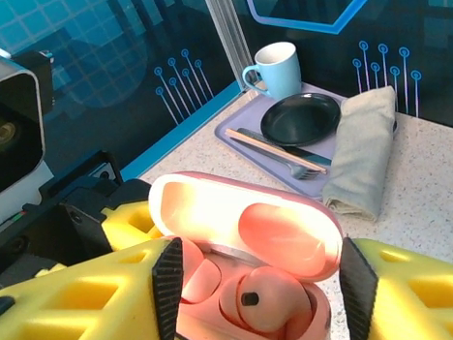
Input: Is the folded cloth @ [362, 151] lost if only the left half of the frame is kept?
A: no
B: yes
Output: B
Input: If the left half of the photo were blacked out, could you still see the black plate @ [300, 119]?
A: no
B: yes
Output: B
